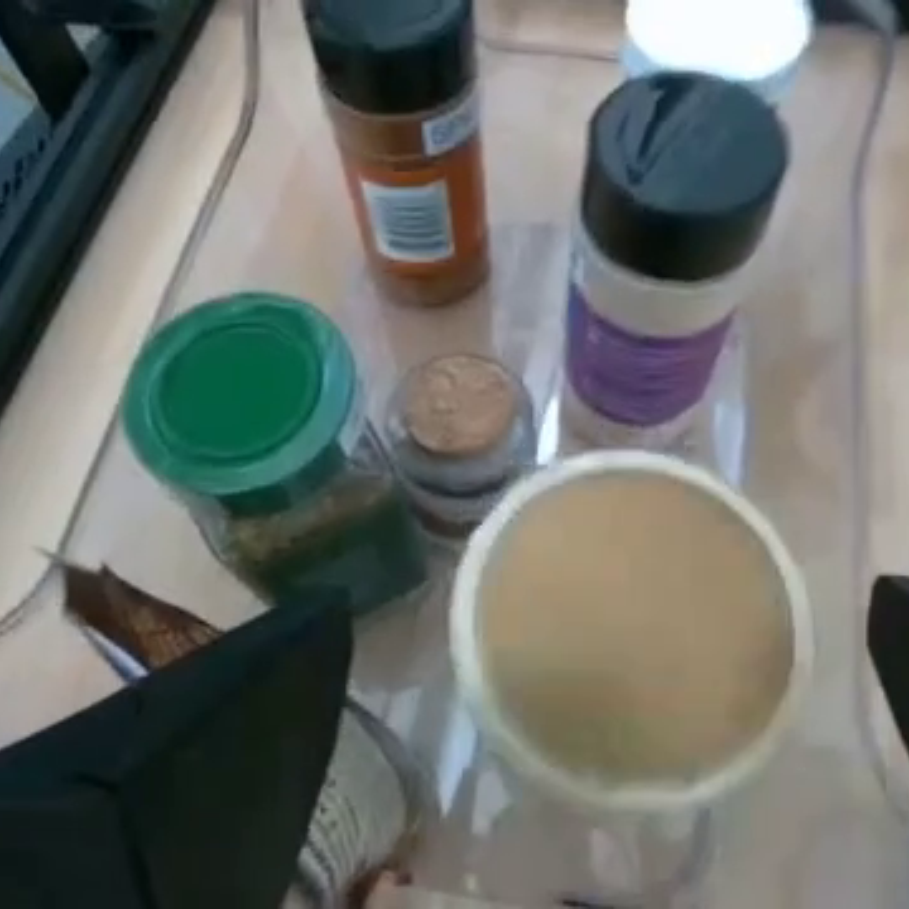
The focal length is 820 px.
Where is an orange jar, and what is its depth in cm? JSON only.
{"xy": [397, 140], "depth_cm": 21.5}
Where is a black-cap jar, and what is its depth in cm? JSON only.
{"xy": [670, 241], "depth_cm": 17.1}
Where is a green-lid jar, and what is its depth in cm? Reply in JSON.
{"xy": [248, 433], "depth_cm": 14.2}
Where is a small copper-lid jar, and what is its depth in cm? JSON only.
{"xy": [460, 415], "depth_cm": 20.1}
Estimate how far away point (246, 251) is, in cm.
29.6
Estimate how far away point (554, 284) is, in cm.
28.9
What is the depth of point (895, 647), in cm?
10.0
